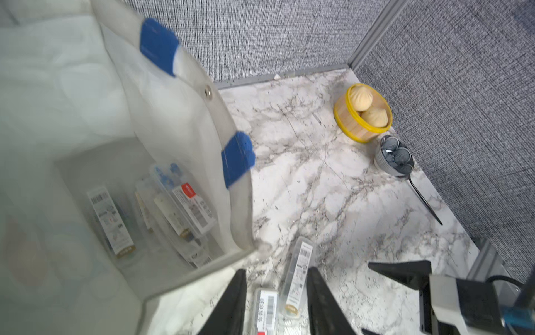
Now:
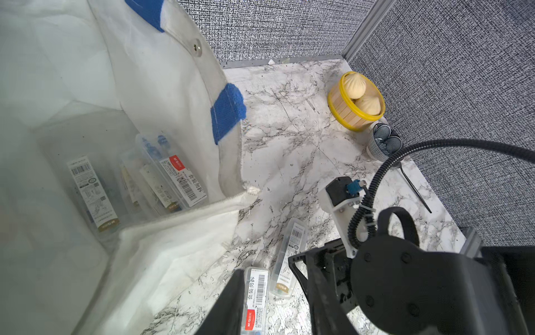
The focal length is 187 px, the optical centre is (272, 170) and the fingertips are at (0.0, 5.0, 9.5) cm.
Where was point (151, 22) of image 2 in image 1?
[164, 69]
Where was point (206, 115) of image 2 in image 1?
[217, 157]
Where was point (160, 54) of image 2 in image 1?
[173, 95]
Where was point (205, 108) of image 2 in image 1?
[216, 149]
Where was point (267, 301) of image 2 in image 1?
[277, 323]
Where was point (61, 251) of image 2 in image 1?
[86, 283]
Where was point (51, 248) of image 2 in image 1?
[77, 281]
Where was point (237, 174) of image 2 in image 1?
[250, 228]
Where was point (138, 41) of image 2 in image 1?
[152, 83]
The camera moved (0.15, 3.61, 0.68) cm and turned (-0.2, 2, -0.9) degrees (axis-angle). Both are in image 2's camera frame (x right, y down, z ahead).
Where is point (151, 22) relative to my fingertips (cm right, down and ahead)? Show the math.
Match in image 1: (164, 69)
Lens distortion: small
Corrected for the turn = (164, 69) rotated by (0.2, -2, 0.9) degrees = (157, 64)
Parallax in y = 64 - 22 = 42 px
Pixels from centre = 64 - 170 = -106 px
Depth = (focal length · move down - pixels from centre · move ahead) / parallax = (187 · 3.61 - (-106) · 0.68) / 42 = (675.07 - (-72.08)) / 42 = 747.15 / 42 = 17.8 cm
Right of the camera ≈ -11.6 cm
Down from the camera ≈ -13.2 cm
Offset = (right, down, depth) - fingertips = (-11.6, -13.2, 17.8) - (0.0, 5.0, 9.5) = (-11.6, -18.2, 8.3) cm
Would the fingertips close on that exact spot? no
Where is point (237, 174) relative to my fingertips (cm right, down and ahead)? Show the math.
Match in image 1: (250, 228)
Lens distortion: small
Corrected for the turn = (250, 228) rotated by (0.2, -2, 0.9) degrees = (242, 227)
Parallax in y = 227 - 174 = 53 px
Pixels from centre = 227 - 170 = 57 px
Depth = (focal length · move down - pixels from centre · move ahead) / parallax = (187 · 3.61 - 57 · 0.68) / 53 = (675.07 - 38.76) / 53 = 636.31 / 53 = 12.0 cm
Right of the camera = (x - centre x) · depth / focal length = (237 - 272) · 12.0 / 187 = -2.2 cm
Down from the camera = (y - centre y) · depth / focal length = (174 - 170) · 12.0 / 187 = 0.3 cm
Offset = (right, down, depth) - fingertips = (-2.2, 0.3, 12.0) - (0.0, 5.0, 9.5) = (-2.2, -4.7, 2.5) cm
Would the fingertips close on that exact spot? no
